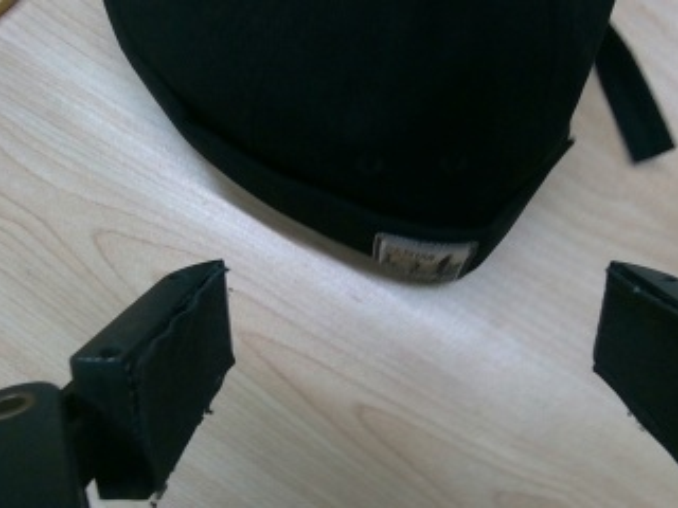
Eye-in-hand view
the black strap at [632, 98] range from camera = 195 mm
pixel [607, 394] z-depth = 171 mm
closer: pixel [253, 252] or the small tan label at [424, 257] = The small tan label at [424, 257]
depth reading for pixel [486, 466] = 164 mm
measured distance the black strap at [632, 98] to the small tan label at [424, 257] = 132 mm
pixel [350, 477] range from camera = 163 mm
